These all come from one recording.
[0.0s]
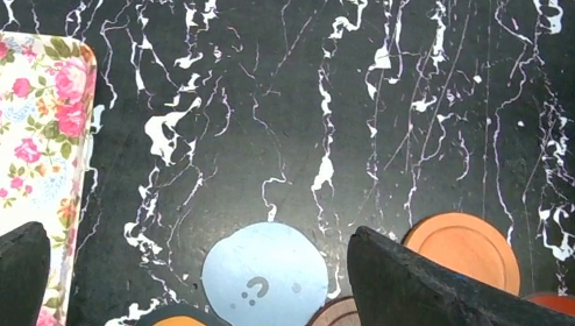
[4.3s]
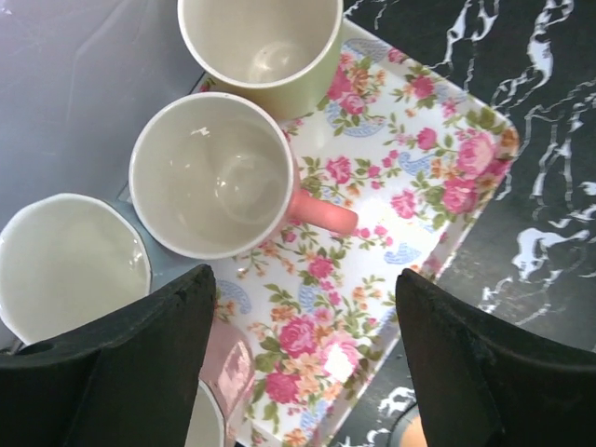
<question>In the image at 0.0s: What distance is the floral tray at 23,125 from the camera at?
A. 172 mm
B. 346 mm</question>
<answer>B.</answer>
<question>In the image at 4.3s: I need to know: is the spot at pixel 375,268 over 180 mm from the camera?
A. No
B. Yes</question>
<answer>B.</answer>
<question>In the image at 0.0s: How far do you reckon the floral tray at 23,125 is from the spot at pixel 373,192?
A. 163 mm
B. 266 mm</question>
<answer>B.</answer>
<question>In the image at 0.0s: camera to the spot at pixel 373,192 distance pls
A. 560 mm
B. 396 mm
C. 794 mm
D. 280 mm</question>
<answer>B.</answer>
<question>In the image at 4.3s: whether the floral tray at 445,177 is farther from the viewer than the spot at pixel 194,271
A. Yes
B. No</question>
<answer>A.</answer>
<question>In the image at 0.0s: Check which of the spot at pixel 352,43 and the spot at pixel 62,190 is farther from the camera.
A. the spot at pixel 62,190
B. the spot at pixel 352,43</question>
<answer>B.</answer>
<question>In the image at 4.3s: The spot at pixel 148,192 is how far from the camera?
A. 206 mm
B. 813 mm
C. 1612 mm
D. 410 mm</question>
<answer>A.</answer>
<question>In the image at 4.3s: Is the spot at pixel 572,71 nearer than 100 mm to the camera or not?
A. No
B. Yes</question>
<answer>A.</answer>
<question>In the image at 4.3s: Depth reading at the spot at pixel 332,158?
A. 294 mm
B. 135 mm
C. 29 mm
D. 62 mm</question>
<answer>A.</answer>
